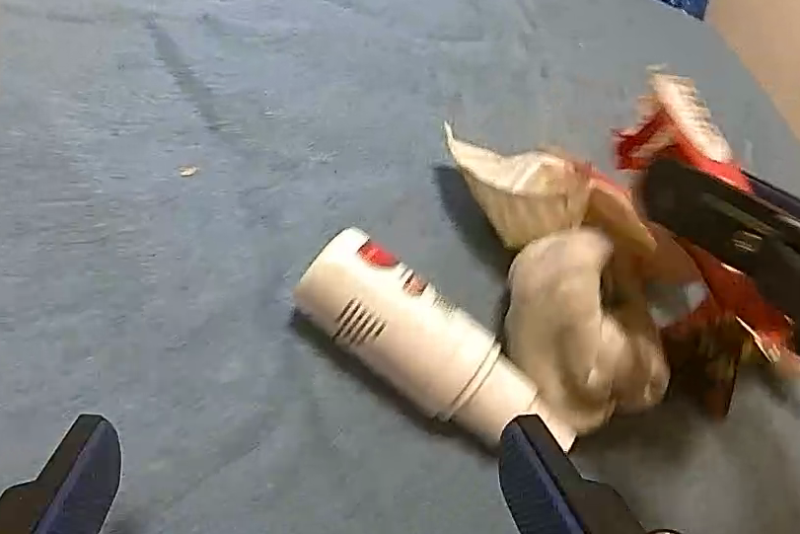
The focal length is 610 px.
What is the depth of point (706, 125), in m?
0.145
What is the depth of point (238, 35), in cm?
27.9
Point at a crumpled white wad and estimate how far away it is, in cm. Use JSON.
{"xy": [582, 327], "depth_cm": 16.3}
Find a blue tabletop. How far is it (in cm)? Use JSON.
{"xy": [118, 119], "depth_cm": 22.6}
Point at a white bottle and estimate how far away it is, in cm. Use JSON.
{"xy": [404, 332], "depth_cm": 16.9}
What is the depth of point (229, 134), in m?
0.235
